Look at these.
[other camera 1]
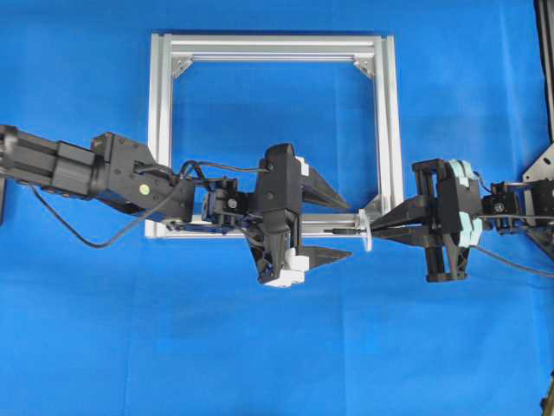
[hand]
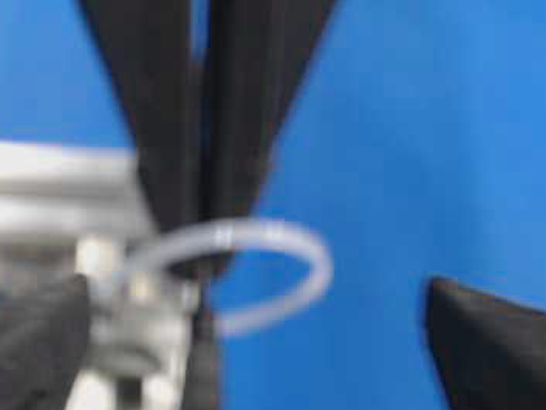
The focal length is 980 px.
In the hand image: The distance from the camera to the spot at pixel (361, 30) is 350mm.
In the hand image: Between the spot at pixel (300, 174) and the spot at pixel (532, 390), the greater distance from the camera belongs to the spot at pixel (300, 174).
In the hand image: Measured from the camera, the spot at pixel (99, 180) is 260mm away.
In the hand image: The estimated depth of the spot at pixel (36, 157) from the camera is 261mm.
